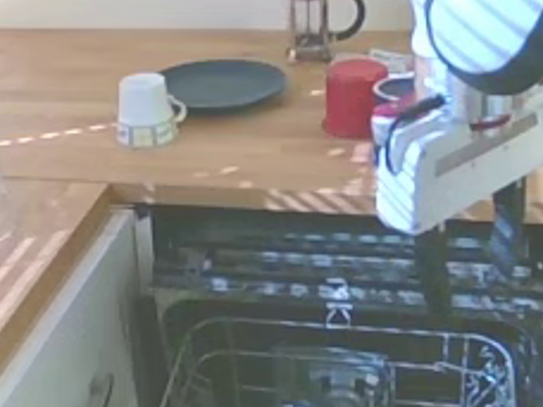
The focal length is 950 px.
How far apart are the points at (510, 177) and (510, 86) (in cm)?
21.3
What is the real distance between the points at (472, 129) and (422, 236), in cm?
9.5
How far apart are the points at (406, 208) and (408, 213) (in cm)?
0.4
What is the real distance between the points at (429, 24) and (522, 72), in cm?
6.5
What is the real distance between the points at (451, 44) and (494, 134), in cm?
19.5
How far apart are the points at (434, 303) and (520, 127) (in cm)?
16.2
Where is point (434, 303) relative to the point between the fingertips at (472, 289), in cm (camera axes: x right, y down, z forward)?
-4.0, 0.8, -2.6
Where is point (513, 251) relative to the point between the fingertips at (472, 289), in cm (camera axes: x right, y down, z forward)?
3.7, -3.2, 0.6
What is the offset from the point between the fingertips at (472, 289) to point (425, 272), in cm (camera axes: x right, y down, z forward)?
-5.1, -1.9, -3.6
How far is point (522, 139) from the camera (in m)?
0.783
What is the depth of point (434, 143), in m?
0.713
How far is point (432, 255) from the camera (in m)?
0.762
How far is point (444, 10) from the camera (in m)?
0.593
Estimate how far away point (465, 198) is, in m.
0.751
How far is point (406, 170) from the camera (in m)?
0.703
